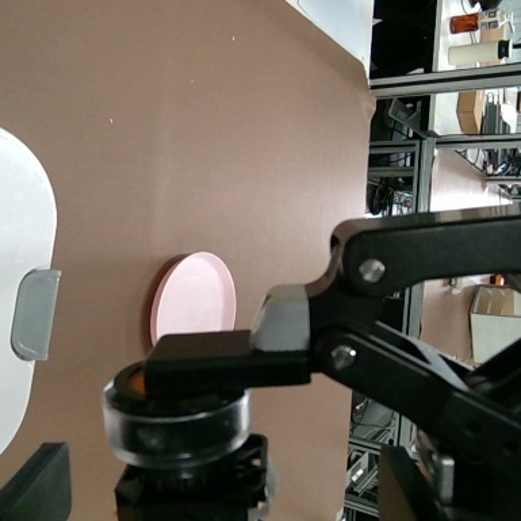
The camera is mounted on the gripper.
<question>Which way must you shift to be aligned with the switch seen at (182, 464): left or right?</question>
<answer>Left.</answer>
